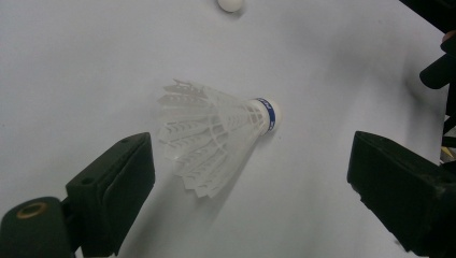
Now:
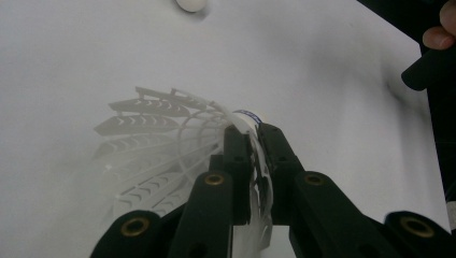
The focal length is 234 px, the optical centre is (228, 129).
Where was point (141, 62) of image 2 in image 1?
[188, 54]
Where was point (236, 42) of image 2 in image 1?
[264, 38]
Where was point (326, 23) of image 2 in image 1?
[354, 20]
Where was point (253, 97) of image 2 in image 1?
[273, 86]
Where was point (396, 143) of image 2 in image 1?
[401, 136]
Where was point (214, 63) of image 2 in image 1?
[244, 57]
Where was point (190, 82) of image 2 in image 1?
[224, 71]
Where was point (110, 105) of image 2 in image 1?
[165, 86]
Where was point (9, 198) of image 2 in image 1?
[105, 141]
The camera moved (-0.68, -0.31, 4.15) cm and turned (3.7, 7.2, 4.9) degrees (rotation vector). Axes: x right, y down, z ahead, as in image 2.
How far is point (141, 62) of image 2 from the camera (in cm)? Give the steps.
Match in image 1: (188, 54)
Lens distortion: small
With the camera's turn undone = (188, 54) rotated by (-3.7, -7.2, -4.9) degrees = (152, 73)
Parallax in x = 152 - 141 = 11 px
Pixels from centre = 152 - 228 = -76 px
Depth = (focal length * move right - pixels from centre * move ahead) / parallax = (234 * (-0.68) - (-76) * 4.15) / 11 = (-159.12 - (-315.4)) / 11 = 156.28 / 11 = 14.2 cm
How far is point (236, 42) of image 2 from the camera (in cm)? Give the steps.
Match in image 1: (264, 38)
Lens distortion: small
With the camera's turn undone = (264, 38) rotated by (-3.7, -7.2, -4.9) degrees = (227, 54)
Parallax in y = 54 - 42 = 12 px
Pixels from centre = 54 - 129 = -75 px
Depth = (focal length * move down - pixels from centre * move ahead) / parallax = (234 * (-0.31) - (-75) * 4.15) / 12 = (-72.54 - (-311.25)) / 12 = 238.71 / 12 = 19.9 cm
